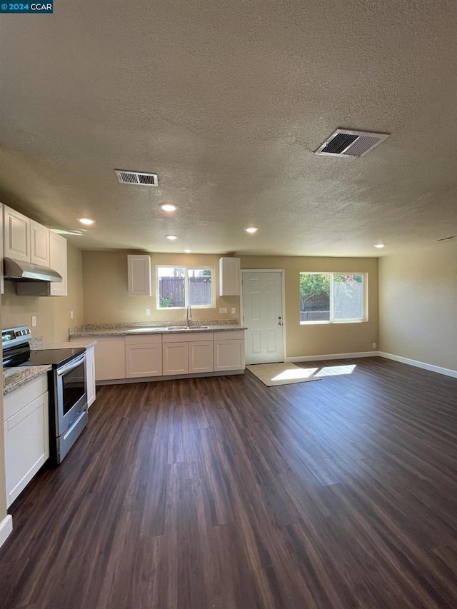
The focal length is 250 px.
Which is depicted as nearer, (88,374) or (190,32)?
(190,32)

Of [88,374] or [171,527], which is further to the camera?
[88,374]

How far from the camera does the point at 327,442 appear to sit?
2.62 m

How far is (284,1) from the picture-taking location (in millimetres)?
822

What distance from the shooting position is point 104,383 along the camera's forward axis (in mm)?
4477

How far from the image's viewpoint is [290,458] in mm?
2355

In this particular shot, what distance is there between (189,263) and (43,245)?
9.38 ft

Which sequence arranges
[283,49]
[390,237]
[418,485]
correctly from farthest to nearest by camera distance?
1. [390,237]
2. [418,485]
3. [283,49]

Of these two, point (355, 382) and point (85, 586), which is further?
point (355, 382)

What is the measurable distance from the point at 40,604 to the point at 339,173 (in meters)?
3.14

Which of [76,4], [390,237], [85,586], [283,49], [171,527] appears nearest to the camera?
[76,4]

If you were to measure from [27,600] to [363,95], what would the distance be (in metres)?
2.96

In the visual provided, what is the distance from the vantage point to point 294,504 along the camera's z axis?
1.83 m

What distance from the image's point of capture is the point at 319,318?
6250 mm

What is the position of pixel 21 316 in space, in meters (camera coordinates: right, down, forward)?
(-2.41, 0.14, 2.93)

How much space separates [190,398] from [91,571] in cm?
249

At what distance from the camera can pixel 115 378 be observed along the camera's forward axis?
442 centimetres

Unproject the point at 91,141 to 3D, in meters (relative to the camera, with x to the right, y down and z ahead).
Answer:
(-0.83, -0.99, 1.53)

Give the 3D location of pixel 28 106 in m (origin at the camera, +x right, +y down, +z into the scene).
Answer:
(-0.99, -0.98, 1.25)

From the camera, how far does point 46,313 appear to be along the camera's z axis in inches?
139

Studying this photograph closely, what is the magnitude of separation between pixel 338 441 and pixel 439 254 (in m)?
4.45

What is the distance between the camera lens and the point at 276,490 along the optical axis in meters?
1.96

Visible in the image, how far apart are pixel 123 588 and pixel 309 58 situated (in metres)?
2.61
